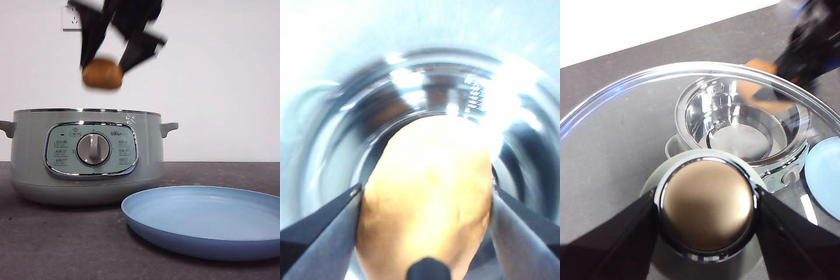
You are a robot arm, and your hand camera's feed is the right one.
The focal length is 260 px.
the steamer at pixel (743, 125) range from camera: 54 centimetres
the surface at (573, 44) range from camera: 78 centimetres
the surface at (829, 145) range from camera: 56 centimetres
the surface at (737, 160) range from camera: 11 centimetres
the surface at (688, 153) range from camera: 12 centimetres
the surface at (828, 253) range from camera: 6 centimetres
